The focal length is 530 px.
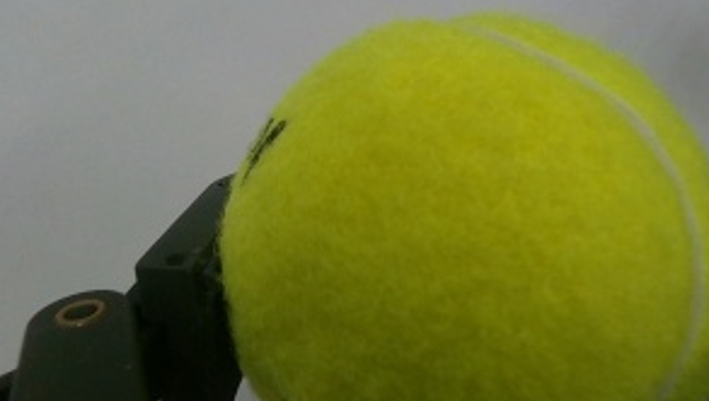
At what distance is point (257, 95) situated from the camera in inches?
7.30

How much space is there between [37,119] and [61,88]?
0.041 feet

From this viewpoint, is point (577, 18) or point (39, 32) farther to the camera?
point (577, 18)

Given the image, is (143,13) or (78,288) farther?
(143,13)

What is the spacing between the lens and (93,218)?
0.536ft

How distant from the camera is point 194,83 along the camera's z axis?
0.182 metres

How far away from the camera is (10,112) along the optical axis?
16.7 centimetres

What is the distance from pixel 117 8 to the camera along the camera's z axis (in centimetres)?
18.3

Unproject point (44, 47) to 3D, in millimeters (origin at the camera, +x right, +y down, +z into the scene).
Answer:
(-98, -49, 174)

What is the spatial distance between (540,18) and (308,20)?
0.103 meters

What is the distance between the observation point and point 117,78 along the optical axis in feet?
0.579

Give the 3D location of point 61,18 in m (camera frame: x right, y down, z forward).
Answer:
(-0.095, -0.060, 0.177)

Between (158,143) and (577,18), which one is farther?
(577,18)

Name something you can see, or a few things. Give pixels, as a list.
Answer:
- yellow-green tennis ball [477, 257]

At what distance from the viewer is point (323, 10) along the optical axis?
0.658ft

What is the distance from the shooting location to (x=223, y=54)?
0.613ft
